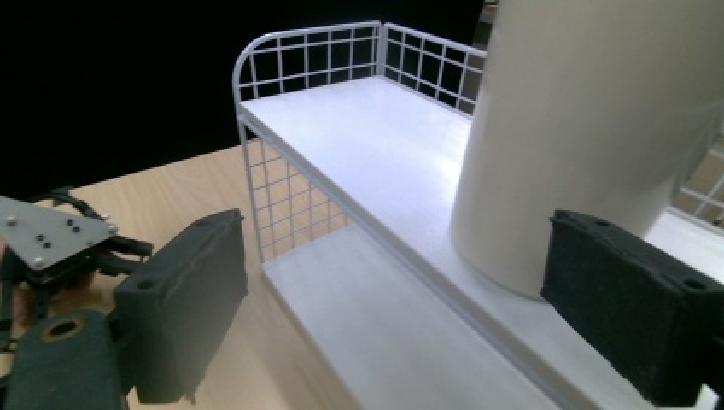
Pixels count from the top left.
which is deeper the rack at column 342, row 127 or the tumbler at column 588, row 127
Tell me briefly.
Probably the rack.
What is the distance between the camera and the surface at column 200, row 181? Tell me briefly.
The depth is 57.5 centimeters.
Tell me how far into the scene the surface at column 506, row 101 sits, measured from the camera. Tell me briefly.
That's 12.8 centimeters.
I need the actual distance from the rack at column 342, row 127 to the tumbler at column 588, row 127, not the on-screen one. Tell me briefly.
Somewhere around 19.6 centimeters.
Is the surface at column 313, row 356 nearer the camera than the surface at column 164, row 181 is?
Yes.
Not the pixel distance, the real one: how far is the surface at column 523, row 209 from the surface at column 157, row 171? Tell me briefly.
Roughly 60.2 centimeters in a straight line.
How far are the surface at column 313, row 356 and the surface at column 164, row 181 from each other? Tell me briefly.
Somewhere around 38.5 centimeters.
